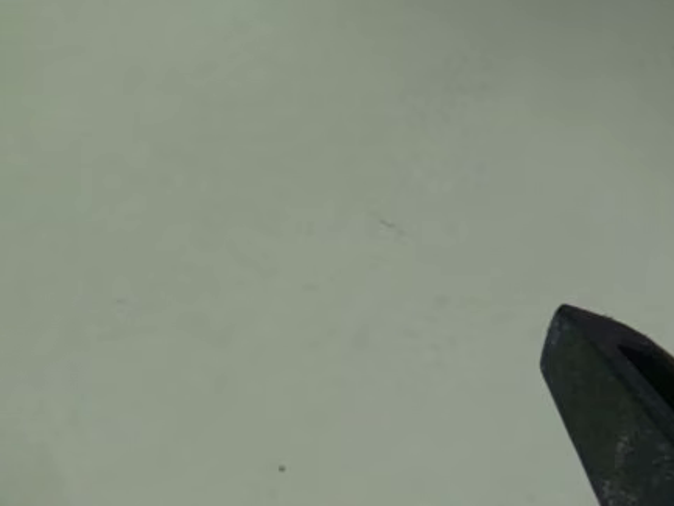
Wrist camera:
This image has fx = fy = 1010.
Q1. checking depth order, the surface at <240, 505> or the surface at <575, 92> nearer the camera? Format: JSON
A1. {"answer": "surface at <240, 505>"}

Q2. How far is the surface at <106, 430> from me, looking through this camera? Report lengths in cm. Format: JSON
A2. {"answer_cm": 26.7}

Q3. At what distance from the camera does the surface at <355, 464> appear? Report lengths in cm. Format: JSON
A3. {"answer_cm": 27.8}

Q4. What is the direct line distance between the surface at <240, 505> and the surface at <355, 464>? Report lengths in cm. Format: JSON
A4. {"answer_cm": 3.4}

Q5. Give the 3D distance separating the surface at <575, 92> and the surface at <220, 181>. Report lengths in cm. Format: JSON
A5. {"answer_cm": 11.3}

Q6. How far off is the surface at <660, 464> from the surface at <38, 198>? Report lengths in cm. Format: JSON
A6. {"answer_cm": 22.3}

